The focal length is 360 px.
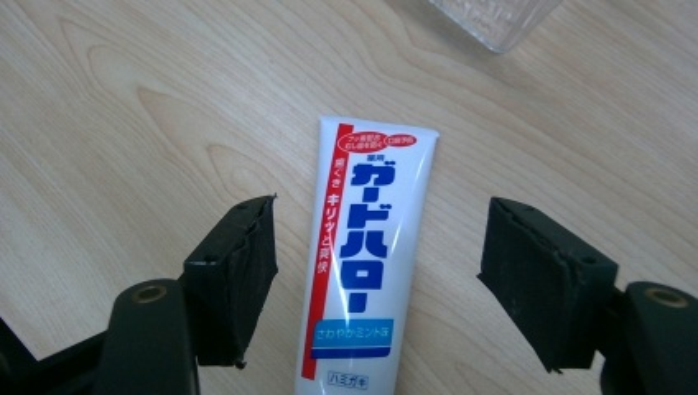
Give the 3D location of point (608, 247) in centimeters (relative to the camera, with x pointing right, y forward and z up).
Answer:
(12.8, 17.4, -2.5)

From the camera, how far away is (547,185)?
0.18 meters

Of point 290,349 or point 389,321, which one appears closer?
point 389,321

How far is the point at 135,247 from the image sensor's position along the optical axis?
18.3 centimetres

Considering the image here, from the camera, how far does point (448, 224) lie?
180mm

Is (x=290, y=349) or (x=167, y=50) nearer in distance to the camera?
(x=290, y=349)

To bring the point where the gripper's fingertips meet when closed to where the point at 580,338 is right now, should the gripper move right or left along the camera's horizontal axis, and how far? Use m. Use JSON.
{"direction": "right", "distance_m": 0.036}

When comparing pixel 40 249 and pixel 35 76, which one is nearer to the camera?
pixel 40 249

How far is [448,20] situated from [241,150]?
0.14 meters

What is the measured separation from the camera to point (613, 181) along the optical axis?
0.18 m

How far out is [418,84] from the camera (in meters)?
0.20

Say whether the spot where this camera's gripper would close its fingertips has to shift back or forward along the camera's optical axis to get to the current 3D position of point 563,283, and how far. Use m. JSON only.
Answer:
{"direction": "back", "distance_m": 0.044}

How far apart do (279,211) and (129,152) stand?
0.297 ft

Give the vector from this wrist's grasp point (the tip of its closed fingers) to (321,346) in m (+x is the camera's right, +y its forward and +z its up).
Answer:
(-0.020, 0.033, -0.054)

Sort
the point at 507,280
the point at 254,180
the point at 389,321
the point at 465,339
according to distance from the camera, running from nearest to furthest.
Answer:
the point at 507,280 < the point at 389,321 < the point at 465,339 < the point at 254,180

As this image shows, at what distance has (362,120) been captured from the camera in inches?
7.24

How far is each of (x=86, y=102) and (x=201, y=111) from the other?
6.8 cm

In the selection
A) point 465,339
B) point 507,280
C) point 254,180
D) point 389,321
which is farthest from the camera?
point 254,180

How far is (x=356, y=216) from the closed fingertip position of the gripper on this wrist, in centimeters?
4.6

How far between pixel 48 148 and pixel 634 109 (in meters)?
0.32

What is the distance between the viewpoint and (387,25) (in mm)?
205

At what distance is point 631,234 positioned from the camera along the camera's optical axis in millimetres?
175

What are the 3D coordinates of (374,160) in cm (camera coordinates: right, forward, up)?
(1.2, 17.1, 1.8)

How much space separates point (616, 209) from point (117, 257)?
254 millimetres

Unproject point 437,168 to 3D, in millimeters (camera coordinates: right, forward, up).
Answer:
(46, 186, 15)

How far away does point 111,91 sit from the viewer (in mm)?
203

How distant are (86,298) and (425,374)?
6.73 inches
